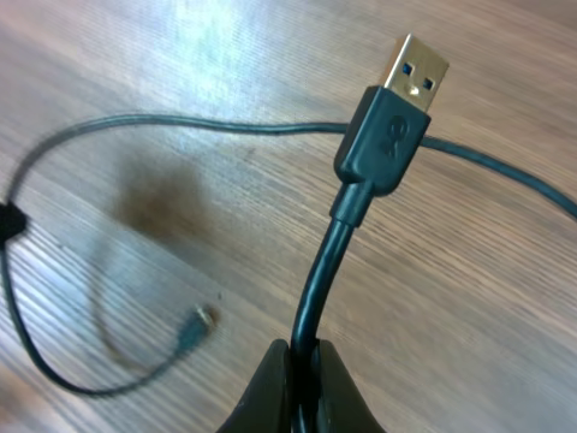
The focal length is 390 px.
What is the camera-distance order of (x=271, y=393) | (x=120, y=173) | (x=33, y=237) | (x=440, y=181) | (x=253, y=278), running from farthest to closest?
(x=33, y=237) > (x=120, y=173) > (x=253, y=278) > (x=440, y=181) > (x=271, y=393)

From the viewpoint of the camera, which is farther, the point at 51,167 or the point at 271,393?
the point at 51,167

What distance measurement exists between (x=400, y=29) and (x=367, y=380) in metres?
0.215

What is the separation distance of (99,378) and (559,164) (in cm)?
33.8

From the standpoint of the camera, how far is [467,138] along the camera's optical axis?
22.1cm

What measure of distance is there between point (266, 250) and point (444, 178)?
11.9cm

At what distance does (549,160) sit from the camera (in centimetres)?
20.9

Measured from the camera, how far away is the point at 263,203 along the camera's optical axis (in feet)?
0.836

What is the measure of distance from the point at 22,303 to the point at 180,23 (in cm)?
24.5

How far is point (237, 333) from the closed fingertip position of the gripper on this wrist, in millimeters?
178

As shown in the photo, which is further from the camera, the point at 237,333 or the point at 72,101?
the point at 72,101

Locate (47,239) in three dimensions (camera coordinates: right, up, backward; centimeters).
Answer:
(-18.4, -1.8, -30.3)

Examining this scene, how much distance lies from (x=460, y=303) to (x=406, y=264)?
38 mm

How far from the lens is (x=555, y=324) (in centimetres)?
21.1

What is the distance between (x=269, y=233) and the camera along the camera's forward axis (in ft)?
0.835

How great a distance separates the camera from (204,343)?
0.885 ft

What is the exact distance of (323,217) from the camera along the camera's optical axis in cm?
24.5

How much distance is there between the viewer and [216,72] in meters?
0.261

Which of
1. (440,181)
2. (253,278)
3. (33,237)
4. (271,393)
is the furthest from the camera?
(33,237)

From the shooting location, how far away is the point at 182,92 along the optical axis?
10.57 inches

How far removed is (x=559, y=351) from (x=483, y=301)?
48mm

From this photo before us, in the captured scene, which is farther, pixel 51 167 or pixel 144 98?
pixel 51 167

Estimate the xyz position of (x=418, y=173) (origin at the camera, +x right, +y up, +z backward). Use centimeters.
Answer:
(7.7, 2.5, -22.8)

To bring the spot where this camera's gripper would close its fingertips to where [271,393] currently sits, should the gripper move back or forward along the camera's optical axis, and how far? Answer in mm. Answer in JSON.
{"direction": "back", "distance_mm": 29}

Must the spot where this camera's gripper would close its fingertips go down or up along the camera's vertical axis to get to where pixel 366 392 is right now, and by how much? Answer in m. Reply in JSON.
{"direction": "down", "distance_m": 0.075}

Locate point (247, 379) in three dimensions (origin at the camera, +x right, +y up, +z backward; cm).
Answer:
(-2.7, -10.9, -26.2)

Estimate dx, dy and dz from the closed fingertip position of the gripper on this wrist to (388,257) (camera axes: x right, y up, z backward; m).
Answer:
(0.058, 0.009, -0.140)
